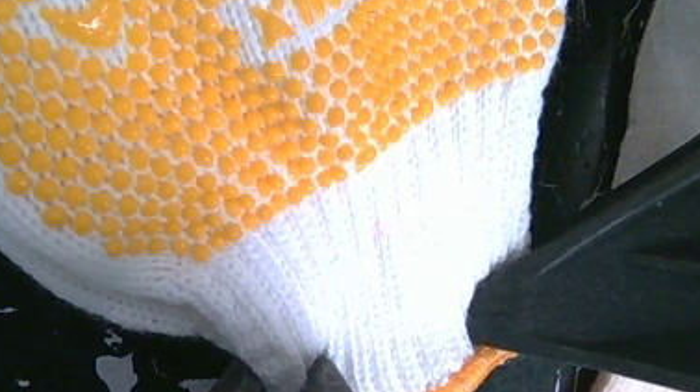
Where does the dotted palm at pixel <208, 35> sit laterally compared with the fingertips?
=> 0.011m left
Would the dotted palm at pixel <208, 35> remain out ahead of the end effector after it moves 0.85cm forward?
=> Yes
